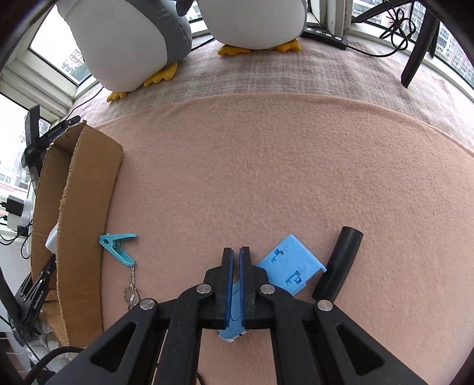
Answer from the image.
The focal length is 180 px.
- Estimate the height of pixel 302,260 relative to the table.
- Its height is 17 mm.
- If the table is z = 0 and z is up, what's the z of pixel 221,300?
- It's 53 mm up.
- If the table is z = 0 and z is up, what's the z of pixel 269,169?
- It's 0 mm up.
